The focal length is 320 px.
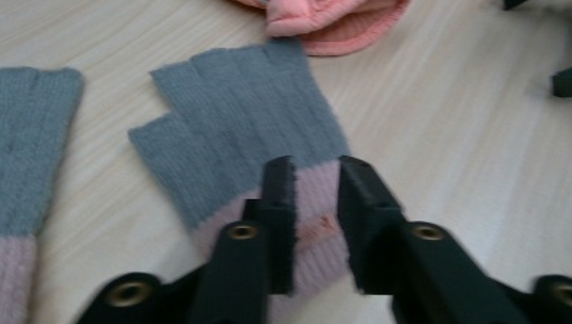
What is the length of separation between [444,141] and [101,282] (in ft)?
0.640

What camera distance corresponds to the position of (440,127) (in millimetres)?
194

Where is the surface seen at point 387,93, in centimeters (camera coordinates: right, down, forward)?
(6.6, -4.4, 20.3)

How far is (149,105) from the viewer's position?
18.5 cm

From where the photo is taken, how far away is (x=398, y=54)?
0.727ft

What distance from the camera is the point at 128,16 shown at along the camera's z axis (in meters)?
0.219

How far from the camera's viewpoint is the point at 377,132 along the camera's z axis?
0.617 ft

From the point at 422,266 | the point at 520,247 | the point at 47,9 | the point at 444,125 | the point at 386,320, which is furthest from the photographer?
the point at 47,9

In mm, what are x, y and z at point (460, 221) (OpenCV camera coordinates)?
(92, 31, 165)

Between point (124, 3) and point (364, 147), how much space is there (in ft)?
0.646

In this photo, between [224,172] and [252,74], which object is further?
[252,74]

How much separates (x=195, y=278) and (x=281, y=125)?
11.6 cm

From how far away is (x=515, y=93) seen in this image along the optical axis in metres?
0.213

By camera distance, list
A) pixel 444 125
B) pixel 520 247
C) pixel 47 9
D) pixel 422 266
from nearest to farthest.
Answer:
pixel 422 266, pixel 520 247, pixel 444 125, pixel 47 9

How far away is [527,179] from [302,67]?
148mm

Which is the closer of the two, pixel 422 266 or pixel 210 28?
pixel 422 266

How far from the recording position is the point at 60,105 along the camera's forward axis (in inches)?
6.85

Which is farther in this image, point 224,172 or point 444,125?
point 444,125

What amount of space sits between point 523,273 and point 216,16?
0.793 feet

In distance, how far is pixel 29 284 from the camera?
0.434ft

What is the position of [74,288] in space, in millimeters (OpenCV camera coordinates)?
(-92, 55, 137)

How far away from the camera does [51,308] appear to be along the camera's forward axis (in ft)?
0.435

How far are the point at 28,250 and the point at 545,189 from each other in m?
0.263
